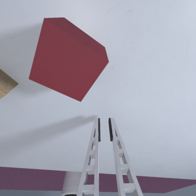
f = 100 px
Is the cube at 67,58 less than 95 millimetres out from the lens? Yes.
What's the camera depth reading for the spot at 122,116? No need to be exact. Approx. 152 millimetres.
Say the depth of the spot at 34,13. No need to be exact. Approx. 78 millimetres.
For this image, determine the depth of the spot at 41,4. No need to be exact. Approx. 75 millimetres.
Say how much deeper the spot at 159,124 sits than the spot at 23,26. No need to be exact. Approx. 83 millimetres.
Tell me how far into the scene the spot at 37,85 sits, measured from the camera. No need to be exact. Approx. 117 millimetres.
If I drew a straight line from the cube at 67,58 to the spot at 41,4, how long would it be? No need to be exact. Approx. 51 millimetres.
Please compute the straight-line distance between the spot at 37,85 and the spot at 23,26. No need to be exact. Approx. 55 millimetres.
